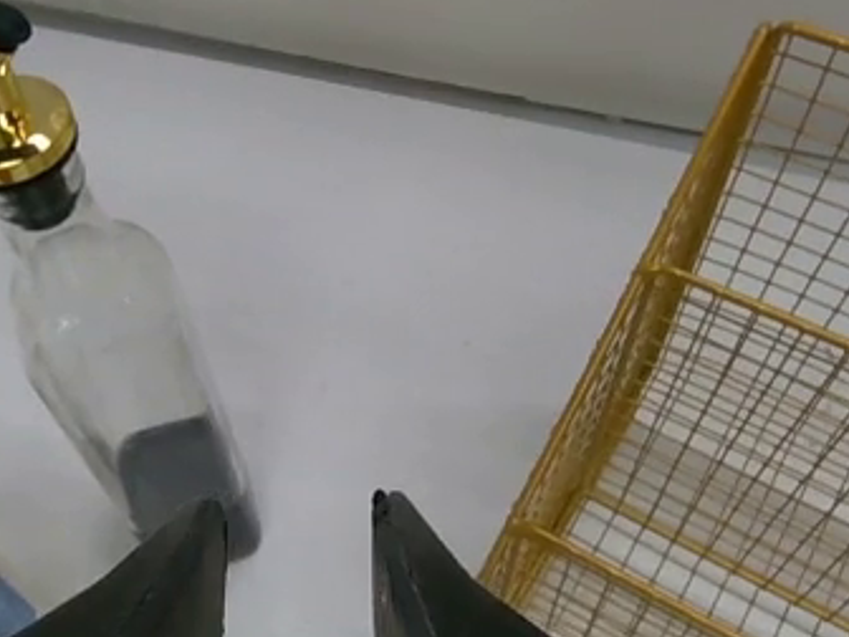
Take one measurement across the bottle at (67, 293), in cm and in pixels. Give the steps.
Actual size ~ 5.1 cm
Opposite edges: (15, 316), (163, 251)
Size in pixels = sqrt((163 - 15)**2 + (316 - 251)**2) = 162 px
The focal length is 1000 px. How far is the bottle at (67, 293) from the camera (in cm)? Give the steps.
Depth = focal length * actual size / size in pixels = 1000 * 5.1 / 162 = 31.5 cm
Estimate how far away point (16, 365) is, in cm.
54.0
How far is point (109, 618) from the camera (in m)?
0.097
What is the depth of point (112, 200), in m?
0.594
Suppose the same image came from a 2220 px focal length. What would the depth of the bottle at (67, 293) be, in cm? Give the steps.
Depth = focal length * actual size / size in pixels = 2220 * 5.1 / 162 = 69.9 cm
